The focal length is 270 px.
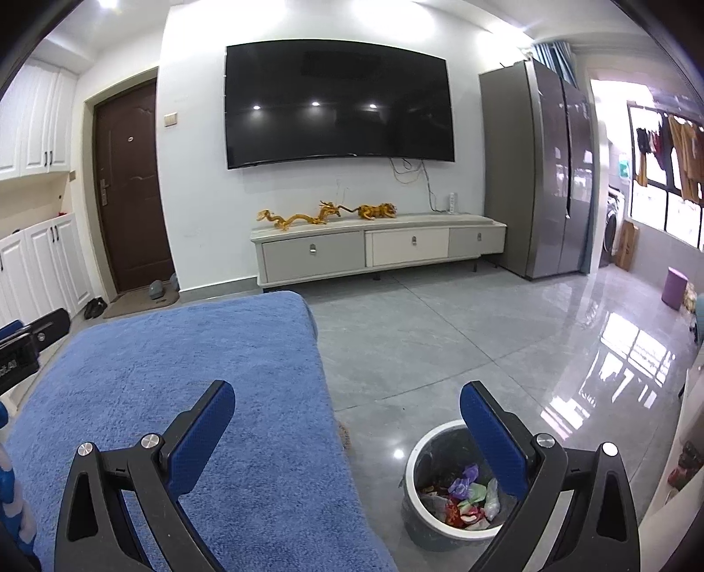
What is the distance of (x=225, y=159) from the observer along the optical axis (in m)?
1.342

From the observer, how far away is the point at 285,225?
1480 mm

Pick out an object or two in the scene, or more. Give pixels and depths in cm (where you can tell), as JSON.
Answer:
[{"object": "wall TV", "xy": [339, 103], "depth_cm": 131.2}, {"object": "TV stand", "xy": [379, 250], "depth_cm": 159.2}, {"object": "purple stool", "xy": [676, 288]}, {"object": "grey fridge", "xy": [537, 171], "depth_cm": 136.2}, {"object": "round grey trash bin", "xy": [416, 485]}]

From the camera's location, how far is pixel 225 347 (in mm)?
361

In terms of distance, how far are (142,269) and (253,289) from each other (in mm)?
1287

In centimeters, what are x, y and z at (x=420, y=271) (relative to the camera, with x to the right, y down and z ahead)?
(53.4, -26.0, 192.8)

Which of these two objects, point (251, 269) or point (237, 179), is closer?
point (237, 179)

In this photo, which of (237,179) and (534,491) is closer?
(534,491)

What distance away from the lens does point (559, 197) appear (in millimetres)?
1438

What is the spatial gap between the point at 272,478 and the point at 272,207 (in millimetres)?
1620

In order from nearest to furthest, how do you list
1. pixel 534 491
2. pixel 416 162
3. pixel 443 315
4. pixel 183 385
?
pixel 534 491, pixel 183 385, pixel 443 315, pixel 416 162

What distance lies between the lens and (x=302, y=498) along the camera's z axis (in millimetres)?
171

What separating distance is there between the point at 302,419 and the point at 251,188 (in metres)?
1.576

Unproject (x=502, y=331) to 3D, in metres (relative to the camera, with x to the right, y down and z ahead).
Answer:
(0.767, 0.125, 1.181)

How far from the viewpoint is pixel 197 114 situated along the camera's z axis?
115.1 centimetres

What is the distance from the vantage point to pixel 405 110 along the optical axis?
1.425 metres

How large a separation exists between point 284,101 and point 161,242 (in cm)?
157.5

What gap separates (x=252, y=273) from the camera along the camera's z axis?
171.1 centimetres
